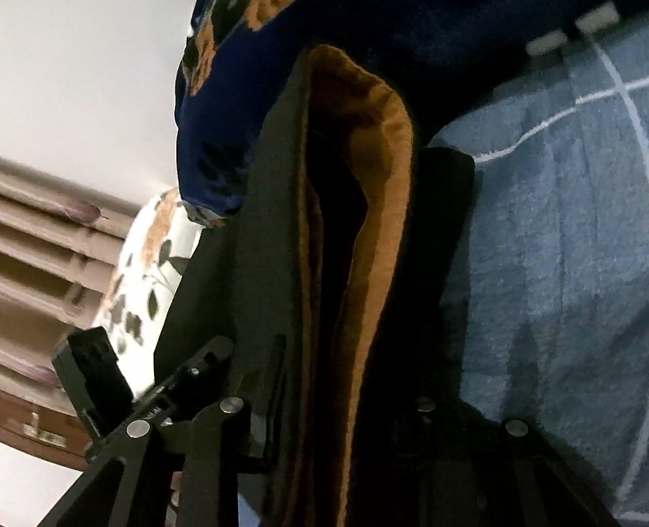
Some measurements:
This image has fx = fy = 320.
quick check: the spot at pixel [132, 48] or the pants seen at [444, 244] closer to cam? The pants seen at [444, 244].
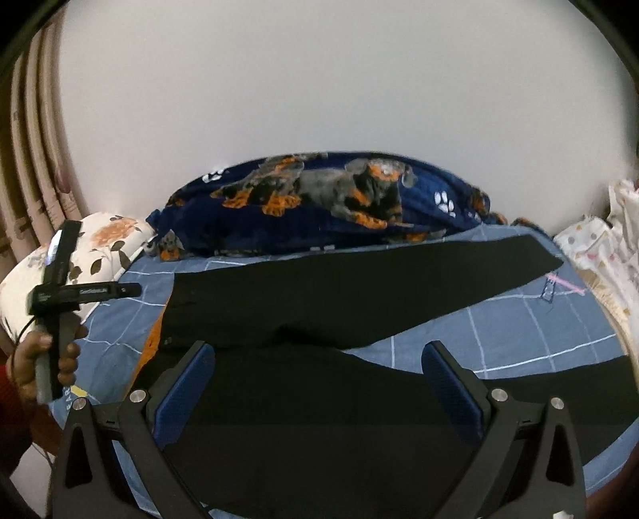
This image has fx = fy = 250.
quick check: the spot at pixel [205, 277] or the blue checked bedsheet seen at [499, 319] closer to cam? The blue checked bedsheet seen at [499, 319].
